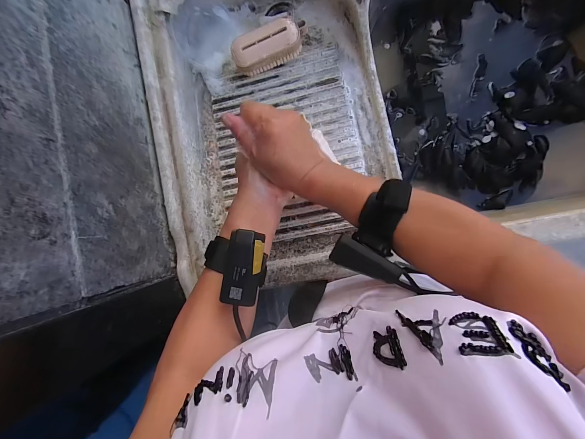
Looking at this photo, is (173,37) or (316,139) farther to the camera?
(173,37)

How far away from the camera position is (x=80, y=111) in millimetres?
336

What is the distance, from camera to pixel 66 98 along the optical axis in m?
0.32

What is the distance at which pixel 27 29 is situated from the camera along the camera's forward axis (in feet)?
0.95

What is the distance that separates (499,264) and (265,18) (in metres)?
0.57

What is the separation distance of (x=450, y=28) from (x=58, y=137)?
66.6 centimetres

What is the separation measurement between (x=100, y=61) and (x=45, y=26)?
7.5 cm

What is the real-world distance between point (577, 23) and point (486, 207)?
16.75 inches

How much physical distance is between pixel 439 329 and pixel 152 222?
0.42m

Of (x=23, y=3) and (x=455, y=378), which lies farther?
(x=23, y=3)

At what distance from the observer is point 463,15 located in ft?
1.73

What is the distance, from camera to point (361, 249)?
28.3 cm

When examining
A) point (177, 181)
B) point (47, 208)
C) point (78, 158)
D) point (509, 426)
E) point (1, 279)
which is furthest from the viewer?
point (177, 181)

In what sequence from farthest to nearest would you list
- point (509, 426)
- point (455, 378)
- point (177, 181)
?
1. point (177, 181)
2. point (455, 378)
3. point (509, 426)

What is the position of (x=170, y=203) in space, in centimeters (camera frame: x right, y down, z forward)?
(-20.1, -2.7, 45.3)

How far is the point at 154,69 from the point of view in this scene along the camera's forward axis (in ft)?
1.56

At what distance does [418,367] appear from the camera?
0.489ft

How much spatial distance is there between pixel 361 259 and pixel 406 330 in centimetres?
12.3

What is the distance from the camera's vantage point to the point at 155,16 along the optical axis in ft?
1.59

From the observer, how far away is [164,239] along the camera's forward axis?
1.489 ft

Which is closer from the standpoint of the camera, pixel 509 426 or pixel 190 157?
pixel 509 426

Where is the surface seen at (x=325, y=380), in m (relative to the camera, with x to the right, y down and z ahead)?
(0.022, 0.104, 0.179)

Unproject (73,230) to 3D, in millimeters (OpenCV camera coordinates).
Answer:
(-237, 11, 300)
